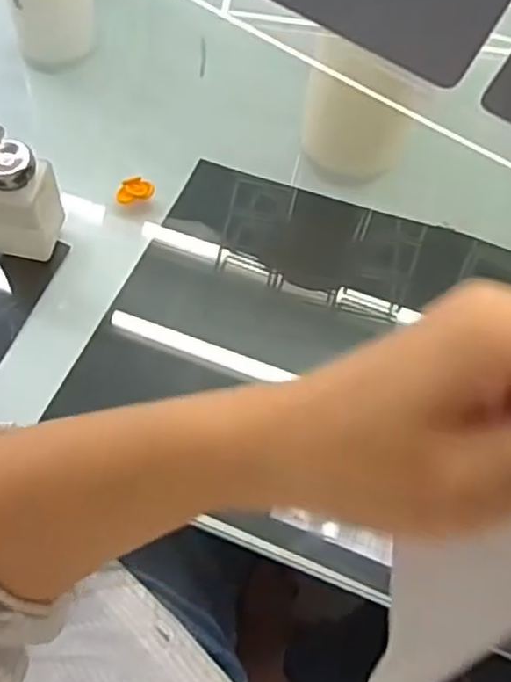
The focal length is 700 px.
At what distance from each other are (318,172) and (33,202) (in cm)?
29.0

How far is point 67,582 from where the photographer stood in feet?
0.997

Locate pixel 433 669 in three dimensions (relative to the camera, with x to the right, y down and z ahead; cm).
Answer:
(5.0, 9.3, 21.2)

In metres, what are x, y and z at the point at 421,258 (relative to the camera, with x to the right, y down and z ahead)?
(0.208, -0.106, 0.912)

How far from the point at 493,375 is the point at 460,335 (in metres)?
0.012

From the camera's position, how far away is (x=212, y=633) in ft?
1.831

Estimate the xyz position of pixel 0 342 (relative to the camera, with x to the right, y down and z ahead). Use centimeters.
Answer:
(-21.0, 0.1, 55.5)

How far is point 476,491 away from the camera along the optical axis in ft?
0.572

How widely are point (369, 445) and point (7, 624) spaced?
0.187 metres

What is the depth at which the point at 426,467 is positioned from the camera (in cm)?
18.0

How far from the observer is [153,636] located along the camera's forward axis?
1.624ft

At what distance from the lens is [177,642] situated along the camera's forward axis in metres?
0.485

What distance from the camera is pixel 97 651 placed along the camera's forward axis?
498mm

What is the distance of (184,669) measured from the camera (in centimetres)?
46.7

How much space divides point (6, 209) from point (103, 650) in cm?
34.1

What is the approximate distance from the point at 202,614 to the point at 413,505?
0.418 m

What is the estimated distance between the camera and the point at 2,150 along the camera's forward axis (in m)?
0.520
